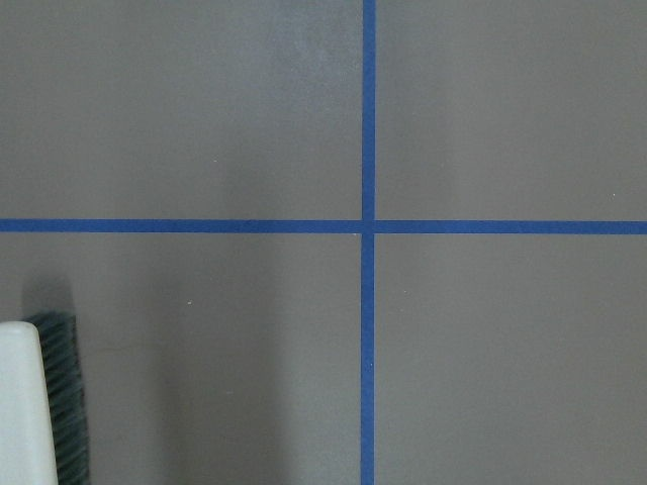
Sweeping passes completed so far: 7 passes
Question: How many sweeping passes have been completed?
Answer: 7 passes have been completed so far.

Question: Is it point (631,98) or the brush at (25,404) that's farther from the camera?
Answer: Point (631,98)

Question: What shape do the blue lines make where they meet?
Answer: A cross

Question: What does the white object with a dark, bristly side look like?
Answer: A brush

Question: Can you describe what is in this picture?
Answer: A grey surface is divided by two crossing blue lines, with part of what looks like a white brush with dark bristles at the lower left.

